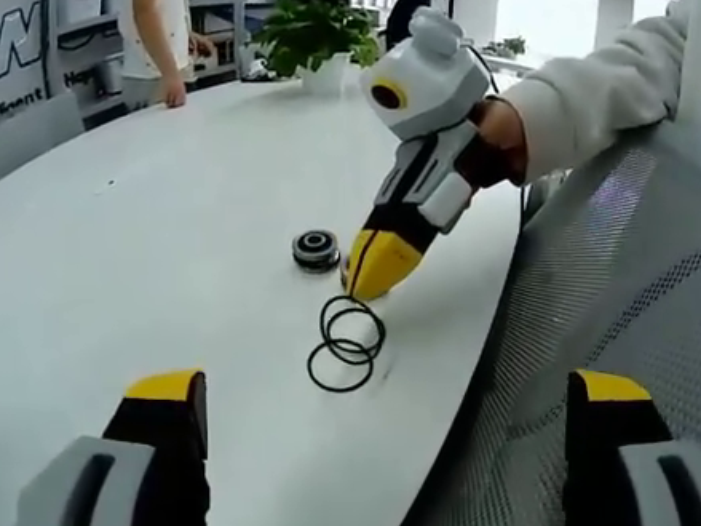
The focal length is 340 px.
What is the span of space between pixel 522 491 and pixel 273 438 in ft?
0.475

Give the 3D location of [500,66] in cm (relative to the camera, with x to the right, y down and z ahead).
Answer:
(154.1, -206.3, 285.3)

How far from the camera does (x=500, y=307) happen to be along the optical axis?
0.305 meters

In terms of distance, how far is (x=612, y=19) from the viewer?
2865mm

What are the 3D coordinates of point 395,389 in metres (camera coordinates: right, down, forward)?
(0.027, 0.083, 0.209)

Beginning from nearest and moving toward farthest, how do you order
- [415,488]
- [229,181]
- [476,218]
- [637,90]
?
[415,488]
[637,90]
[476,218]
[229,181]

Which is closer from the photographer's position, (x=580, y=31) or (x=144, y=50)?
(x=144, y=50)

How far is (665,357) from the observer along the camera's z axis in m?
0.103

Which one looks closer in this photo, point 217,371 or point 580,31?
point 217,371

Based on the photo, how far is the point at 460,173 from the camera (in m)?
0.193

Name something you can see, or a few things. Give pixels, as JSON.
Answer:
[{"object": "mesh chair", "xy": [645, 314]}]

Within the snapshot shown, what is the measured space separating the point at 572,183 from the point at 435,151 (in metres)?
0.203

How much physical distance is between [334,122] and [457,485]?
0.661 m

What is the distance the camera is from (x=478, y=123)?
7.92 inches

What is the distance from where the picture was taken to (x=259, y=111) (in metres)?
0.755

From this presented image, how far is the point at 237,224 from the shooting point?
1.179ft

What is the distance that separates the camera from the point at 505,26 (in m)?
3.799

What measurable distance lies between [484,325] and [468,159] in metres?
0.130
